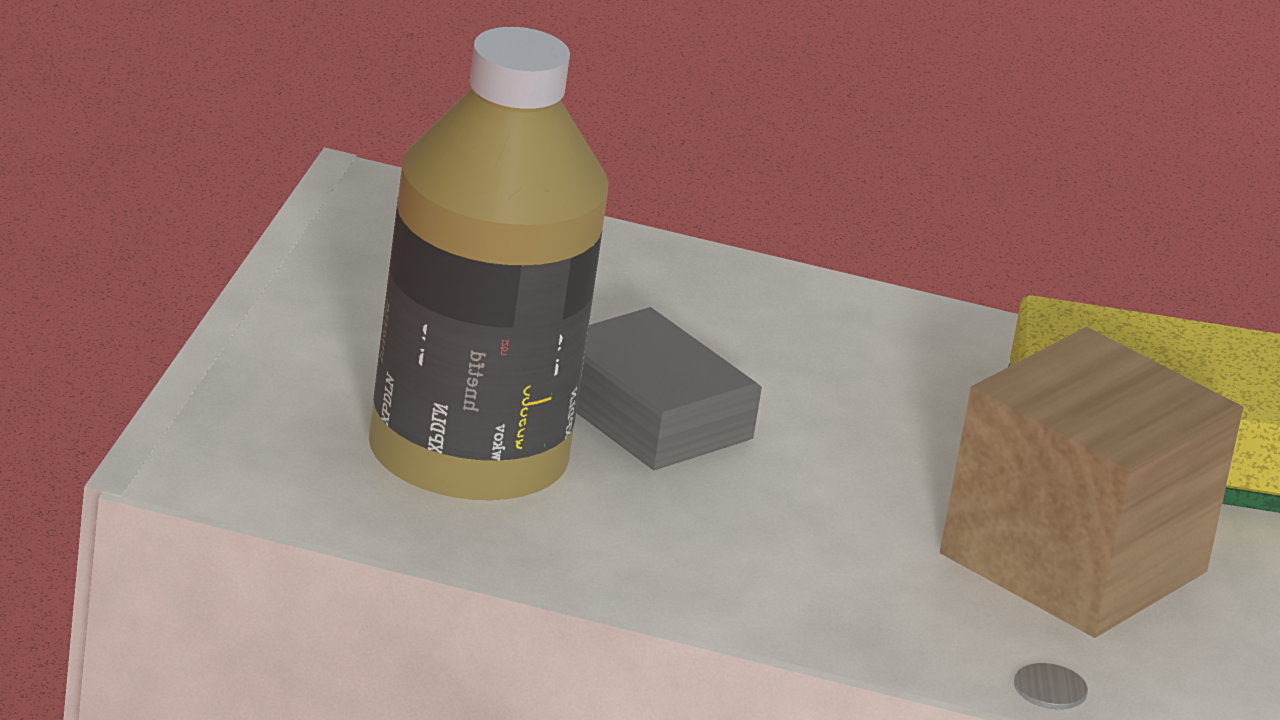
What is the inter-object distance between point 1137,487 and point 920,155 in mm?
1346

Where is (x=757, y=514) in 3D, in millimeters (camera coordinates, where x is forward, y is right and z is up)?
(1638, 38, -50)

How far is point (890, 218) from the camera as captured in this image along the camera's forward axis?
2.844 m

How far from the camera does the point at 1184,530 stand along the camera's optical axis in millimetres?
1618

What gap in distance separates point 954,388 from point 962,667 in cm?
17.3

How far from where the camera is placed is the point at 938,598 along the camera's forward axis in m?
1.609

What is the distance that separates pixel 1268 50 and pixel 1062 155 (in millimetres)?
222

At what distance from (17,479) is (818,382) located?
855 millimetres

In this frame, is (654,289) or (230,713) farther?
(654,289)

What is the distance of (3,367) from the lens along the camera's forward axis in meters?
2.579

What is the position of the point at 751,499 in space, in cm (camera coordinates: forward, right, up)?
(164.6, 3.6, -4.5)

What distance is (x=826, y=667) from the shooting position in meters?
1.566

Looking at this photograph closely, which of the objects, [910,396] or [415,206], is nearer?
[415,206]

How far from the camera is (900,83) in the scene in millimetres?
2993

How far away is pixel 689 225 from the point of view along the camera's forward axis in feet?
9.206

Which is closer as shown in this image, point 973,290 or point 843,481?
point 843,481

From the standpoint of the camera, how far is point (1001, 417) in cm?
159.7
